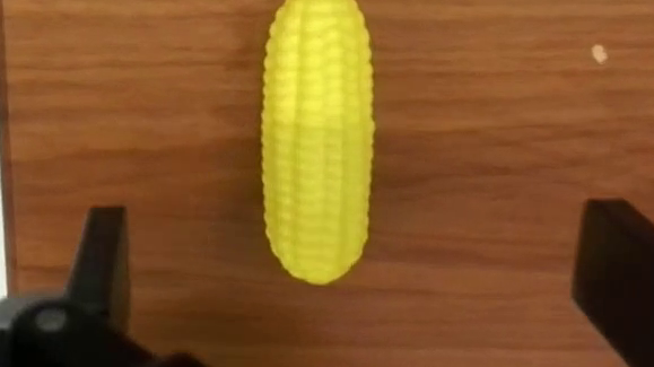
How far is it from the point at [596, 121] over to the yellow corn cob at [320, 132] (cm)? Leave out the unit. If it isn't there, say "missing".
10.5

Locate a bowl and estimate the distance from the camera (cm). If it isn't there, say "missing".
missing

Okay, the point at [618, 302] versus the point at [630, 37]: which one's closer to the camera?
point at [618, 302]

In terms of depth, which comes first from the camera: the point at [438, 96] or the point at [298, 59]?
point at [298, 59]

